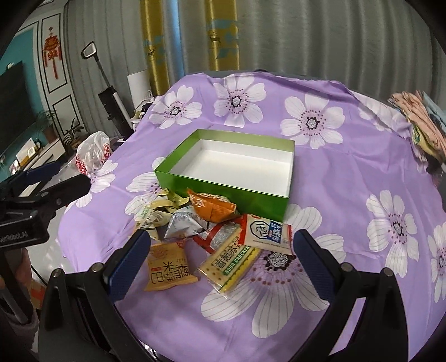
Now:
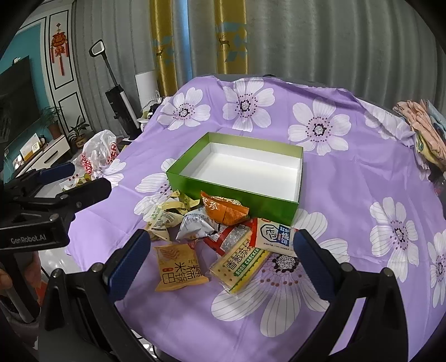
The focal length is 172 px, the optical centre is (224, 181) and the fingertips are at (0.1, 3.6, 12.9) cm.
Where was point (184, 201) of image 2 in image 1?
[173, 199]
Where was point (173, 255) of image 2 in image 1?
[161, 254]
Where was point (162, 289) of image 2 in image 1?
[151, 289]
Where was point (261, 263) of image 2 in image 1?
[251, 262]
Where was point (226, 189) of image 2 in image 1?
[215, 185]
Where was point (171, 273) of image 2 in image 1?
[160, 273]
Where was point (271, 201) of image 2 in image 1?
[262, 197]
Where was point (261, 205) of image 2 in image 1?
[250, 201]
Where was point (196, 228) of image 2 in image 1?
[185, 227]
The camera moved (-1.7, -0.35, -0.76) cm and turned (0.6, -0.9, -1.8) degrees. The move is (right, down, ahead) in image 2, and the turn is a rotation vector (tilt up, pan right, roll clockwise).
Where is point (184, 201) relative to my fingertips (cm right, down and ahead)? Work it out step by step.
Same point in image 1: (173, 199)
Lens distortion: small
Corrected for the turn = (173, 199) rotated by (-0.6, 0.9, 1.8) degrees = (175, 199)
Disparity in x = 175 - 184 = -9 px, too small to triangulate
Depth ≈ 33.9 cm
Right of the camera = (x - centre x) * depth / focal length = (184 - 224) * 33.9 / 172 = -7.9 cm
Down from the camera = (y - centre y) * depth / focal length = (201 - 181) * 33.9 / 172 = 3.9 cm
From the fingertips = (right, down, depth) - fingertips = (-7.9, 3.9, 33.9) - (0.1, 3.6, 12.9) = (-8.0, 0.3, 21.0) cm
Would closing now pinch that exact spot? no
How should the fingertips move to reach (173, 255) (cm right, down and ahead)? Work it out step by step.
Same point in image 1: (161, 254)
Lens distortion: too large to triangulate
Depth ≈ 24.7 cm
Right of the camera ≈ -8.1 cm
Down from the camera ≈ 11.7 cm
From the fingertips = (right, down, depth) - fingertips = (-8.1, 11.7, 24.7) - (0.1, 3.6, 12.9) = (-8.2, 8.1, 11.8) cm
Would closing now pinch that exact spot? no
